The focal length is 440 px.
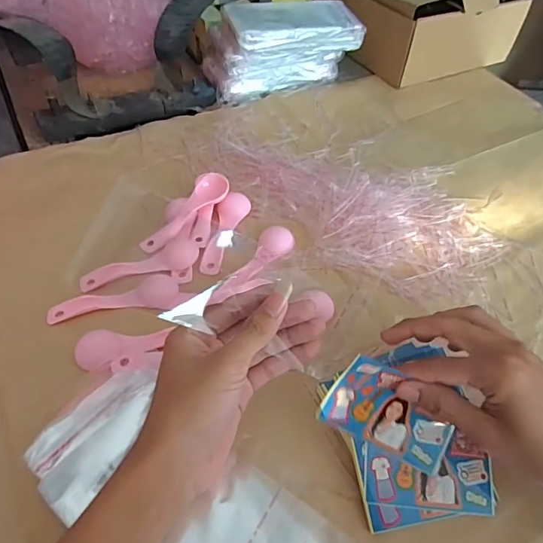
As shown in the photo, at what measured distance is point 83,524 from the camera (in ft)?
0.77

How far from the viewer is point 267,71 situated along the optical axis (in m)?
0.65

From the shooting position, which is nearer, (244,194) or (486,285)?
(486,285)

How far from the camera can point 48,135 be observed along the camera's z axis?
21.92 inches

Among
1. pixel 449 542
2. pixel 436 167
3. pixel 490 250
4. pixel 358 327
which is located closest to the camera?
pixel 449 542

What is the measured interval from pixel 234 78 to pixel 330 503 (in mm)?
554

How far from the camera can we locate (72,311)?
400mm

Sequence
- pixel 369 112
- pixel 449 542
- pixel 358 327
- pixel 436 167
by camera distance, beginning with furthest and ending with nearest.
1. pixel 369 112
2. pixel 436 167
3. pixel 358 327
4. pixel 449 542

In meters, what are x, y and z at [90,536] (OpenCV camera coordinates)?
(-0.093, 0.136, 0.234)

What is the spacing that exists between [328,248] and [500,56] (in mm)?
574

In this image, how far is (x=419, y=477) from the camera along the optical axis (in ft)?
1.02

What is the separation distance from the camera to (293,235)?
1.504 ft

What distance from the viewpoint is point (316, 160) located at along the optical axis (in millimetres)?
523

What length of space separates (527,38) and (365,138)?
225.1cm

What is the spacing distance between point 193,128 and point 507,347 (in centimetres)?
45.6

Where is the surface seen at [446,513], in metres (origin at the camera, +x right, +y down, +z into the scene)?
(0.119, 0.164, 0.304)

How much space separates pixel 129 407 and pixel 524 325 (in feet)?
1.15

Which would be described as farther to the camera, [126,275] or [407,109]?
[407,109]

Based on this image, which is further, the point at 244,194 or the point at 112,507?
the point at 244,194

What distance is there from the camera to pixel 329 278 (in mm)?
434

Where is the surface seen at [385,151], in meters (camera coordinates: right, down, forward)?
(0.143, -0.151, 0.553)

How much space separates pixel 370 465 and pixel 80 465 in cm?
19.4

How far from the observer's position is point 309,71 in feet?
2.21
